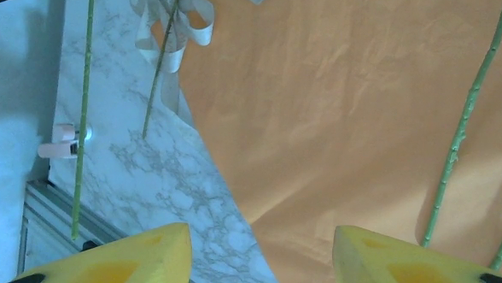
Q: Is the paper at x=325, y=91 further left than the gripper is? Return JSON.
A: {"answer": false}
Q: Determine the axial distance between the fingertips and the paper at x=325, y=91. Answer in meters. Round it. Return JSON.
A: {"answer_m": 0.23}
